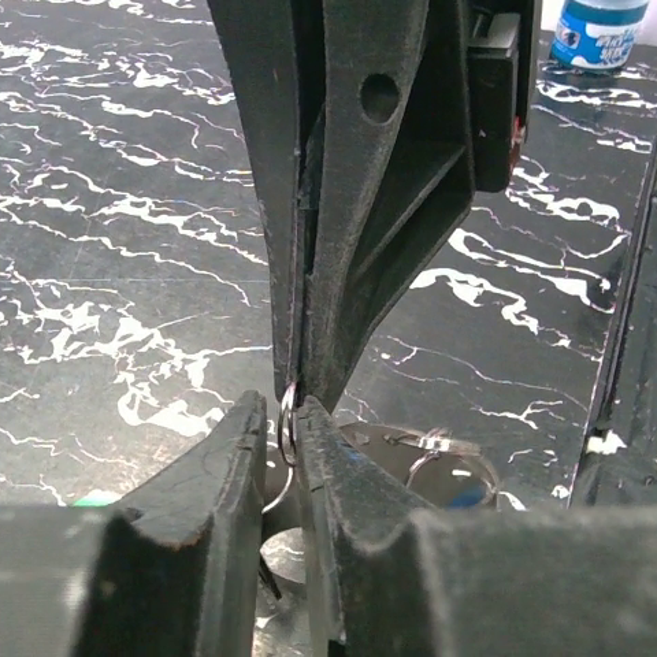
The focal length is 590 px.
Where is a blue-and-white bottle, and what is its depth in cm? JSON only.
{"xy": [596, 33], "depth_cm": 48.9}
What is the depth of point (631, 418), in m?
0.289
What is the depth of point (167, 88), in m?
0.524
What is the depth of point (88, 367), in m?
0.321
